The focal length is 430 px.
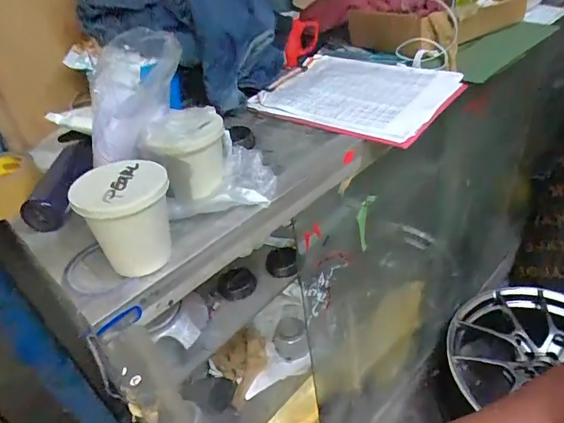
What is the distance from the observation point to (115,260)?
44.5cm

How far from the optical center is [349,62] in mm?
818

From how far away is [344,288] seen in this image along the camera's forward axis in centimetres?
106.0

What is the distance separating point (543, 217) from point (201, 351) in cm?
149.6

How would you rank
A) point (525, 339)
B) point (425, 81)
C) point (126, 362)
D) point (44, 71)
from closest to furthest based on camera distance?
point (126, 362) < point (44, 71) < point (425, 81) < point (525, 339)

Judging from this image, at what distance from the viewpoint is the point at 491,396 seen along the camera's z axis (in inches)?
54.82

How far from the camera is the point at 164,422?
1.758ft

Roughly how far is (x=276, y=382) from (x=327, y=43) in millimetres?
711

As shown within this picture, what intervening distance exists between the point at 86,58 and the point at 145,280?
16.88 inches

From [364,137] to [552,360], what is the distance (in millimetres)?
1073

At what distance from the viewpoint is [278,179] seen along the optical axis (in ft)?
1.85

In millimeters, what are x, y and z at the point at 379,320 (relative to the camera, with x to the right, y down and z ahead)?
(293, 330, 1309)

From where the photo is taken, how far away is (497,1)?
3.035 feet

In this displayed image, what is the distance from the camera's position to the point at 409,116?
25.76 inches

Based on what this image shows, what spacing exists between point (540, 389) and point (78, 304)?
16.72 inches

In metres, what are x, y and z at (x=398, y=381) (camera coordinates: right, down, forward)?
(0.369, 0.539, 1.372)

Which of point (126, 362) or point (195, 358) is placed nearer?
point (126, 362)

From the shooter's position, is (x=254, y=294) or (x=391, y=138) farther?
(x=254, y=294)

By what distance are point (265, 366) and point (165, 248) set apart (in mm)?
546

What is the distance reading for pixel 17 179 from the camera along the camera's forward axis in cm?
58.5

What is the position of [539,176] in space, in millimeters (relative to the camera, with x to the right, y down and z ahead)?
(900, -121, 1514)

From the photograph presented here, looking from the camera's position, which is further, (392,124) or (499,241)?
(499,241)

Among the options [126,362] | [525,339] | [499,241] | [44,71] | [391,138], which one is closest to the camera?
[126,362]
